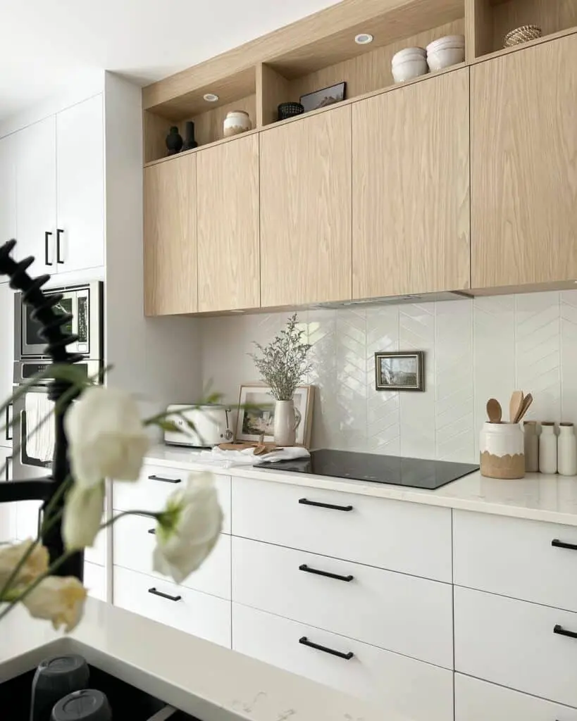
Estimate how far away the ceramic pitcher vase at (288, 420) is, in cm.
265.4
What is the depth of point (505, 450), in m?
2.004
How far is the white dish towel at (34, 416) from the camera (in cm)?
296.3
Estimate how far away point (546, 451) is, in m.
2.084
